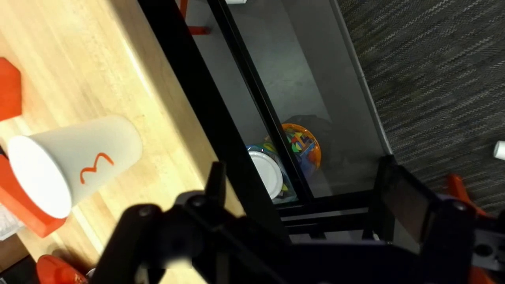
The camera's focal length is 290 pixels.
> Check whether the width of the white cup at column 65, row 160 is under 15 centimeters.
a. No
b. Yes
b
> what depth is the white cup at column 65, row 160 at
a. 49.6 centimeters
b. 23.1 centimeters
b
